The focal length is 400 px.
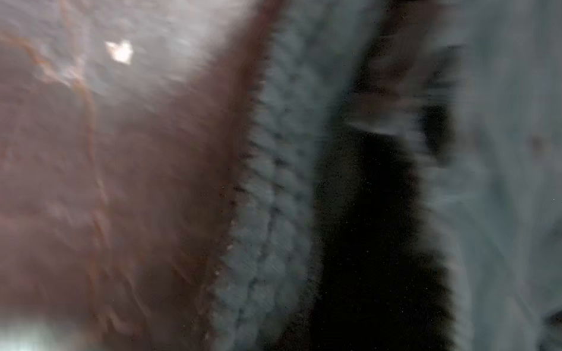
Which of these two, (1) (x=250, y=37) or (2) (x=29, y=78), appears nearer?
(2) (x=29, y=78)

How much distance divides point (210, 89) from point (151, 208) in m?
0.04

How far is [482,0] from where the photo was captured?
18.6cm

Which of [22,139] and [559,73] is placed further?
[559,73]

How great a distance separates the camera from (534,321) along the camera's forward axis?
298mm

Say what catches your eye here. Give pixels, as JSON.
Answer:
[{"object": "ribbed waistband", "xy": [281, 179]}]

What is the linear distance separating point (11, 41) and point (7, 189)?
33mm

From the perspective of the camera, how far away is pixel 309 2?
5.56 inches

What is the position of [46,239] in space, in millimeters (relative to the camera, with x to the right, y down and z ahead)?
(-62, 16, 96)

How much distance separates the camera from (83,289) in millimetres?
105

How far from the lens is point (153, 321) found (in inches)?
4.86

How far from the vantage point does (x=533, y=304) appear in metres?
0.29

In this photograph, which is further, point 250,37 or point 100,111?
point 250,37

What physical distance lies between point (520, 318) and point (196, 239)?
8.87 inches

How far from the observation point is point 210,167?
13.0 centimetres

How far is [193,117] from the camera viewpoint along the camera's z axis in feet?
0.40

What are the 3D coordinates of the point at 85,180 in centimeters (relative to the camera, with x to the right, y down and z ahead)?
(-5.3, 0.1, 10.1)

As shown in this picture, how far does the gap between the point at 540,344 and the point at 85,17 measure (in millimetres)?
346
